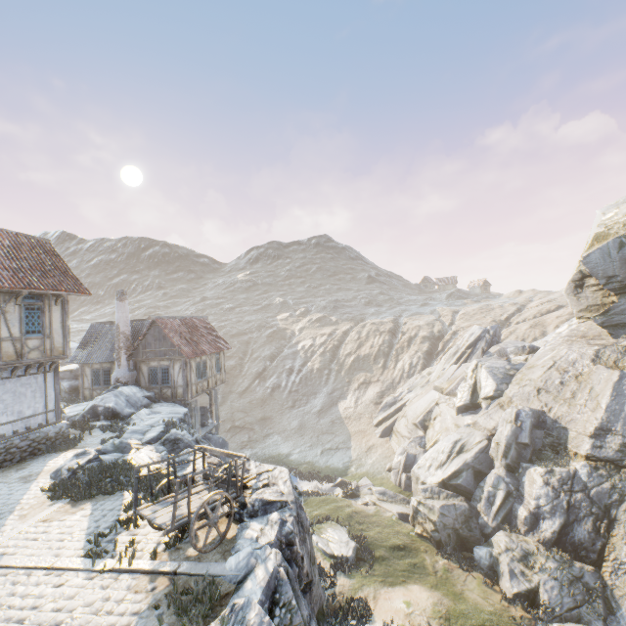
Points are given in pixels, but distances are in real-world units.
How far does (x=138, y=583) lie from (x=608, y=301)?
29.1 metres

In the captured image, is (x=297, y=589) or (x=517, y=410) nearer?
(x=297, y=589)

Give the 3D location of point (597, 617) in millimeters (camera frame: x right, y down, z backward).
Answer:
(11596, 12434, -12773)

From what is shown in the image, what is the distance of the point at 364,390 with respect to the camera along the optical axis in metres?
43.8

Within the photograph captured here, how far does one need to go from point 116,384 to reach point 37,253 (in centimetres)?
971

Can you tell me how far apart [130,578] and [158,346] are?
17733 millimetres

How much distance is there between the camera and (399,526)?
20.2m

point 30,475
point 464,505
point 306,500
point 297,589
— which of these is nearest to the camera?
point 297,589

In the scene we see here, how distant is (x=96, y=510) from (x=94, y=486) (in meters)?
1.27

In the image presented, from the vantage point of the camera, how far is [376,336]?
5572 cm

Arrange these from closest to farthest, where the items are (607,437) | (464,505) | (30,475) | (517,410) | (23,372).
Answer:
(30,475)
(23,372)
(607,437)
(464,505)
(517,410)

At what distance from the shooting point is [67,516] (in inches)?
339

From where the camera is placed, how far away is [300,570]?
7.18m

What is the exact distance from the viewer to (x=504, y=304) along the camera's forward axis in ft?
193

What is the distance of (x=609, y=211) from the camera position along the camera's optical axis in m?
20.4

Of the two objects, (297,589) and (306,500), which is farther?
(306,500)

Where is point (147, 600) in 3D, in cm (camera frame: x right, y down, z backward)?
(-304, 527, -575)

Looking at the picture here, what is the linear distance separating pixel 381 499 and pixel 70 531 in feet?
69.5

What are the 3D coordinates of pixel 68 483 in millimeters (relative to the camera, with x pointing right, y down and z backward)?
(-7949, 5560, -10195)

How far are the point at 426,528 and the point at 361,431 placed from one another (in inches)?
680

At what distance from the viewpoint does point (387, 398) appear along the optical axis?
3994 cm

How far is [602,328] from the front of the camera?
68.1 ft

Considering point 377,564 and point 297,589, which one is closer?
point 297,589
